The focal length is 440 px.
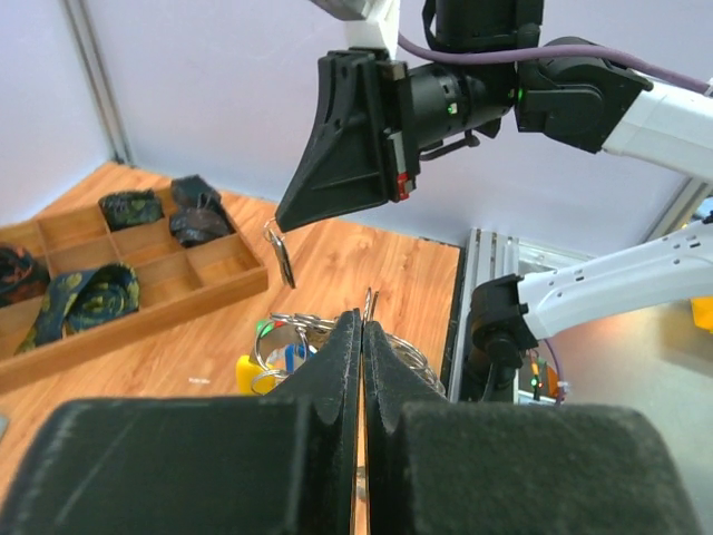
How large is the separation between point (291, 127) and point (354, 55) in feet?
1.729

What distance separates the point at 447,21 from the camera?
29.7 centimetres

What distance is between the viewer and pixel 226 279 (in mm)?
602

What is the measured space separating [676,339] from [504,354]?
0.382 meters

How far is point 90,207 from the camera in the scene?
676 mm

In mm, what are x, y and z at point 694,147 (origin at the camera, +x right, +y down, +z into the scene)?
(250, -93, 324)

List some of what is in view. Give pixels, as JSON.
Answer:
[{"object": "small metal key", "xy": [285, 258]}, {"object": "thin ring wire", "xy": [368, 297]}]

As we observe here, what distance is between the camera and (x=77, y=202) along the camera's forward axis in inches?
30.01

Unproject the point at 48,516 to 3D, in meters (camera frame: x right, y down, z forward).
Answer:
(-0.022, 0.017, 0.030)

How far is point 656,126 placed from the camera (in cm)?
31.7

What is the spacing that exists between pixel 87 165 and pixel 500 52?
0.819 metres

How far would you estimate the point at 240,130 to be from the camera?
0.800 meters

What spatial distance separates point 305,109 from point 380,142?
0.499m

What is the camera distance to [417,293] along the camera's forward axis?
0.691 metres

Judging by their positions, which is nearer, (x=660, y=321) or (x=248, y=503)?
(x=248, y=503)

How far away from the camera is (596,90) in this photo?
302 mm

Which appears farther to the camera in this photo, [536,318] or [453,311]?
[453,311]

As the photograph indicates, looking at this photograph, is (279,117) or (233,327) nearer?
(233,327)
